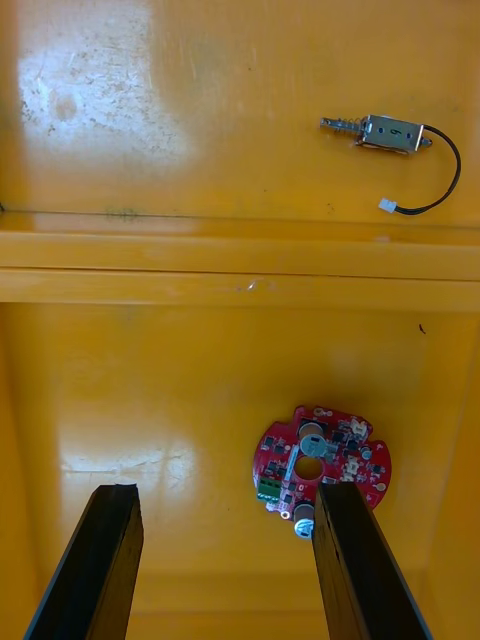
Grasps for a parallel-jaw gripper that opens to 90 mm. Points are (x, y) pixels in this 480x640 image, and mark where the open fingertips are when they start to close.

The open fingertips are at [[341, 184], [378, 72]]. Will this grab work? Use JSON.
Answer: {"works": true}

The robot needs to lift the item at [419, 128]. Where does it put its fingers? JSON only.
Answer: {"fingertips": [[358, 168], [374, 97]]}

